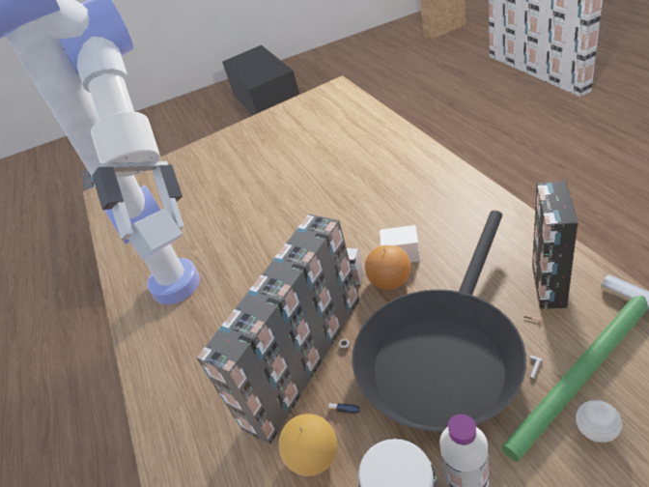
Q1. What's the as-the-crow-flies distance from the block at pixel (154, 233) to the box at pixel (283, 328)?
A1. 0.226 m

Q2. which is deeper point (423, 472) or the hammer at pixel (592, 358)
A2. The hammer at pixel (592, 358)

Q3. closer to camera: the box at pixel (283, 328) or the bottle at pixel (465, 453)?
A3. The bottle

Q4. What distance separates the block at pixel (154, 233) from the camera?
A4. 0.627 m

Q5. Report the depth value at point (140, 141).
A5. 0.637 m

Q6. Quick one: point (430, 397) or point (440, 194), which is farther out from the camera?
A6. Point (440, 194)

Q7. farther from camera: point (568, 46) or point (558, 212)?
A7. Point (568, 46)

